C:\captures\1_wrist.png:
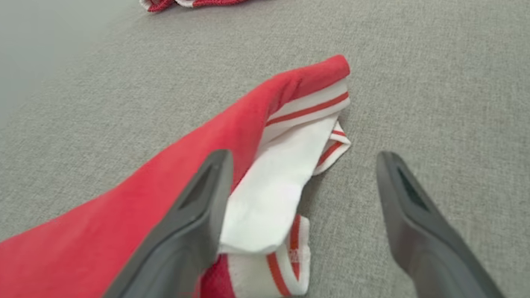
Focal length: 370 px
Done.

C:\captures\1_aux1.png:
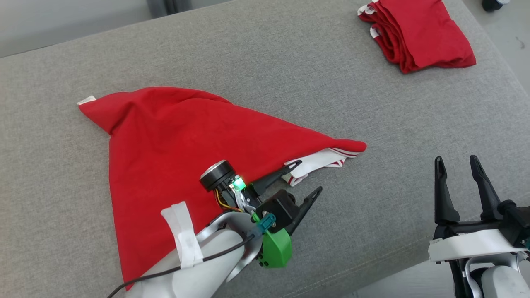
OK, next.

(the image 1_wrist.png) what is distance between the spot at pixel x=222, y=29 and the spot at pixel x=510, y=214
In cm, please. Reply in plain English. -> Straight-line distance, the spot at pixel x=222, y=29 to the spot at pixel x=510, y=214: 26.0 cm.
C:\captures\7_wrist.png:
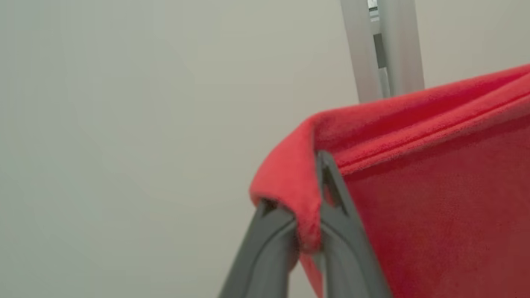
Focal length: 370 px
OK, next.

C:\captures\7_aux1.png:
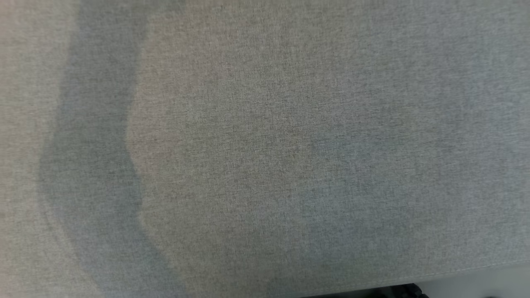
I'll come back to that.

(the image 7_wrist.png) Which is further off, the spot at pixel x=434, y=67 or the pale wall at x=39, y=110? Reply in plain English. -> Comparing how far the spot at pixel x=434, y=67 and the pale wall at x=39, y=110 are from the camera, the farther is the spot at pixel x=434, y=67.
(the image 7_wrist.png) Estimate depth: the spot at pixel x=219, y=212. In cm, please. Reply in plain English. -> Looking through the camera, the spot at pixel x=219, y=212 is about 39.2 cm away.
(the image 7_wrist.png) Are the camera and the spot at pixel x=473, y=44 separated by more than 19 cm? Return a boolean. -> true
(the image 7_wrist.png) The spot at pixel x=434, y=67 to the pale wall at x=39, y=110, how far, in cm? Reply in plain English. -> The Euclidean distance from the spot at pixel x=434, y=67 to the pale wall at x=39, y=110 measures 42.2 cm.
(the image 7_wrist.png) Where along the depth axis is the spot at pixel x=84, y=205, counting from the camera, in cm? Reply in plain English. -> The z-distance from the camera to the spot at pixel x=84, y=205 is 37.2 cm.
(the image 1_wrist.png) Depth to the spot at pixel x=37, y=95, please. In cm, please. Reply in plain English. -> Seen from the camera, the spot at pixel x=37, y=95 lies at a depth of 32.8 cm.
